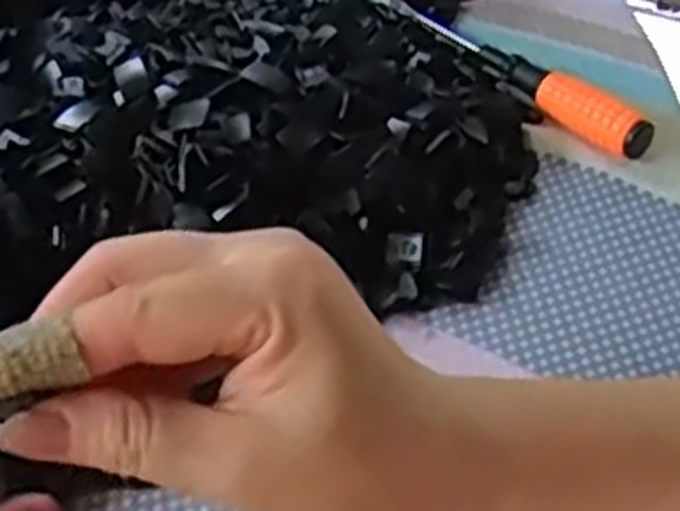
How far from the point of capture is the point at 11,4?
20.37 inches

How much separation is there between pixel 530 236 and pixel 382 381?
18.7cm

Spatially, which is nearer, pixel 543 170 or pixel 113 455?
pixel 113 455

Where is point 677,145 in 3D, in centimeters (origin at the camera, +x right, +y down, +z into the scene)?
(14.9, -4.8, 45.5)

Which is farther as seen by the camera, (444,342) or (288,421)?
(444,342)

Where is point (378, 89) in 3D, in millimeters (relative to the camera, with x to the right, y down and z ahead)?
(16, -69, 440)

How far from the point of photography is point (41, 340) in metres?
0.24

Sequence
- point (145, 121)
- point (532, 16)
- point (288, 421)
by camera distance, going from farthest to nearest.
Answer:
point (532, 16) > point (145, 121) > point (288, 421)

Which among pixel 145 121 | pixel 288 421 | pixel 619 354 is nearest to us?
pixel 288 421

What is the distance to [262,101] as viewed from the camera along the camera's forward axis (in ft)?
1.40

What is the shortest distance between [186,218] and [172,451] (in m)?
0.15

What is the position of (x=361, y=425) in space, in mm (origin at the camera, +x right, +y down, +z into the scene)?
(5, 40, 254)

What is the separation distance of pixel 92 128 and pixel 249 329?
0.21 m

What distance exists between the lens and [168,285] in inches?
9.83

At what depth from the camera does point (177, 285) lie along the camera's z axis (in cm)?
24.9

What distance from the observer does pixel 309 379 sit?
249mm

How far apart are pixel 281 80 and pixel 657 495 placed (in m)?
0.23

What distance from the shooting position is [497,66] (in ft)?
1.61

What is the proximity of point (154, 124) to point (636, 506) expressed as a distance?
23.6 centimetres

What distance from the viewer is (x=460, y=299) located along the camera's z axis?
40.8 centimetres

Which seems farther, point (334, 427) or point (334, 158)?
point (334, 158)

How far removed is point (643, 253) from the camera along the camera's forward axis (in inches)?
16.35
